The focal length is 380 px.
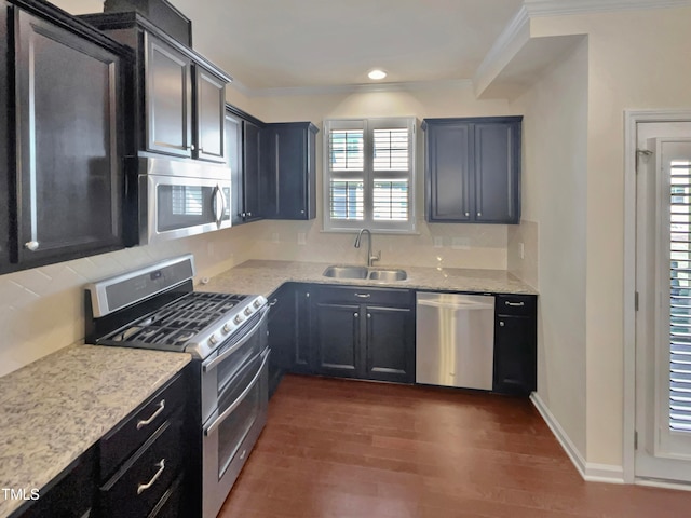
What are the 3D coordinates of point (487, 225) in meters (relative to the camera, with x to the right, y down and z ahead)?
(1.37, -0.33, 3.66)

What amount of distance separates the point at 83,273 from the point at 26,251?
0.75 m

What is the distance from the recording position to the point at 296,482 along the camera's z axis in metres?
2.13

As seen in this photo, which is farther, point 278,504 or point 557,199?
point 557,199

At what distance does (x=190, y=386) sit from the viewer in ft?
5.59

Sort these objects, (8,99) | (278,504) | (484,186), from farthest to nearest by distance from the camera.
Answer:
(484,186) → (278,504) → (8,99)

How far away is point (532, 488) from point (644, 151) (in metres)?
1.94

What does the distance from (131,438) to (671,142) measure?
286 cm

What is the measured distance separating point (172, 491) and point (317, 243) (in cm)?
274

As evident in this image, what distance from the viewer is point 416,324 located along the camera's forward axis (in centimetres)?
316

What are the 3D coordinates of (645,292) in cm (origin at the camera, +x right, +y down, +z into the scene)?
(165, 19, 208)

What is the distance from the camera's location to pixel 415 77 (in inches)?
138

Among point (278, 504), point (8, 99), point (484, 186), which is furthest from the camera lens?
point (484, 186)

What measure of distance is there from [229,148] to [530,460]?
9.59ft

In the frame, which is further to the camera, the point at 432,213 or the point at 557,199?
the point at 432,213

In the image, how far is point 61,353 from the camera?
1.70m

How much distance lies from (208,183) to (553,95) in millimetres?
2379

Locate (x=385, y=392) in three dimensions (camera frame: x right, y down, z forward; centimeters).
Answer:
(34, 112, 318)

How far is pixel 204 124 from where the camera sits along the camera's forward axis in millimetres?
2182

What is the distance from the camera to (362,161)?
3848mm

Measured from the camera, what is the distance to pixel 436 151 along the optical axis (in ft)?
11.3

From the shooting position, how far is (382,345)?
326 cm

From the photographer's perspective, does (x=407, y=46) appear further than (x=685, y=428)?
Yes
